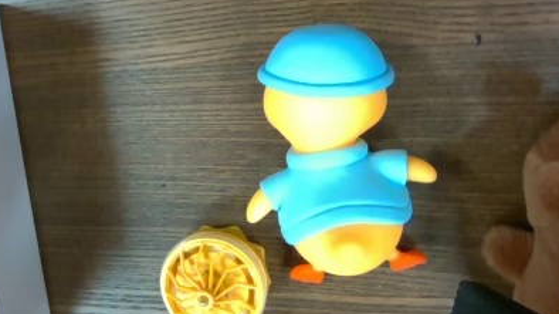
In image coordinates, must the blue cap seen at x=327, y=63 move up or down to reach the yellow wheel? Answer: Down.
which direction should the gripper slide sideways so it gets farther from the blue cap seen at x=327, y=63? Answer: Left.
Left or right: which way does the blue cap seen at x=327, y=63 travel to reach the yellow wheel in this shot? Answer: Left.
